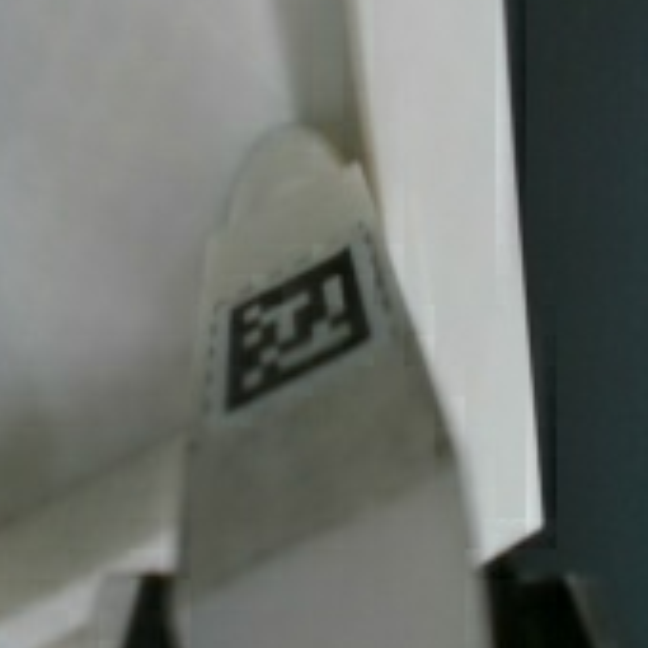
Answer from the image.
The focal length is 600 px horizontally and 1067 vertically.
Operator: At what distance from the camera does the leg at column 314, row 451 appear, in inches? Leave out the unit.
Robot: 2.7
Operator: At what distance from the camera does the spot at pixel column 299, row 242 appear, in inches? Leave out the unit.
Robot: 4.1
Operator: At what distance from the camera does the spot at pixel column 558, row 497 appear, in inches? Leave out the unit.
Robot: 6.9
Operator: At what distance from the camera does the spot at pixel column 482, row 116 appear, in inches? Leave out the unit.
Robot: 4.7
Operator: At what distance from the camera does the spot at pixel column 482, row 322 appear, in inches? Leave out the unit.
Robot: 5.1
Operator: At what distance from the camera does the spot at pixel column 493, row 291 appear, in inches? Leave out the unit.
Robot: 5.0
